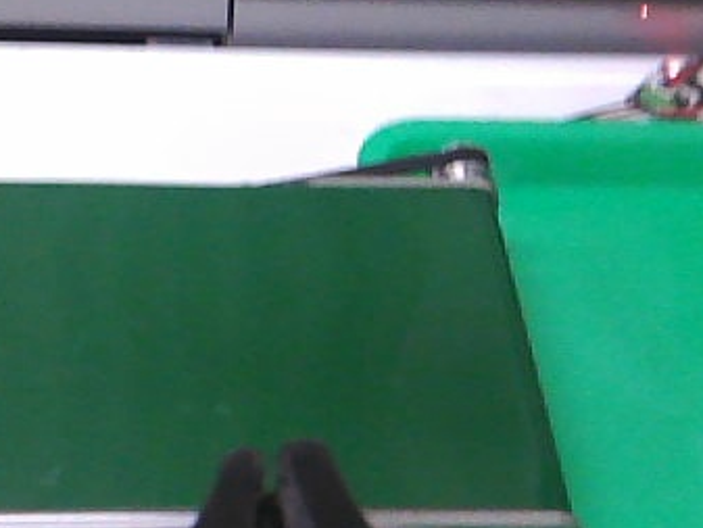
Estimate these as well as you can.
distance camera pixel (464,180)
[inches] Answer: About 17.2 inches
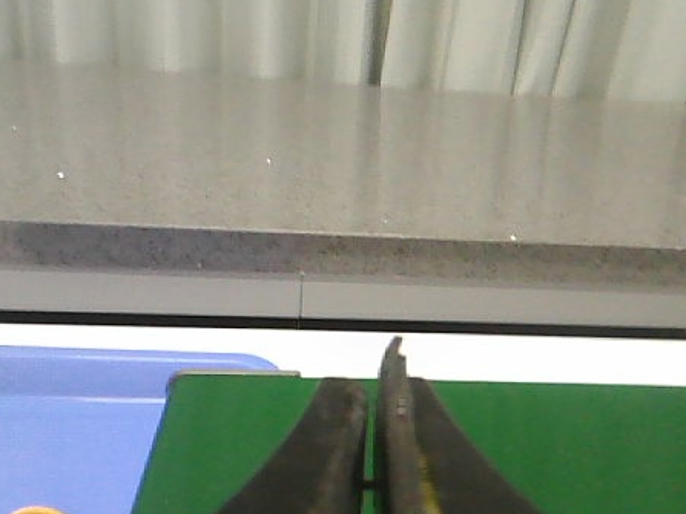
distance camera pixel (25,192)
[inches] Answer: About 26.4 inches
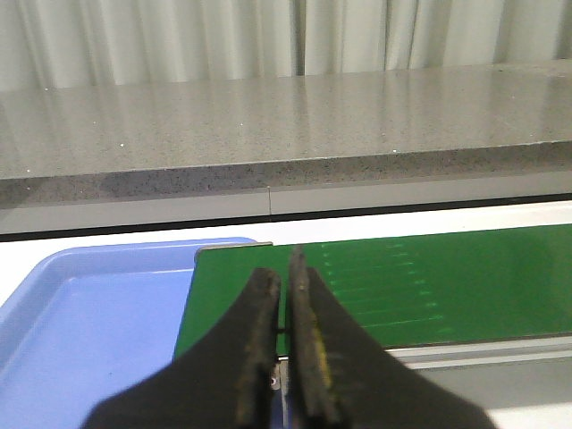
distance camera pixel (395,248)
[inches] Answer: About 16.8 inches
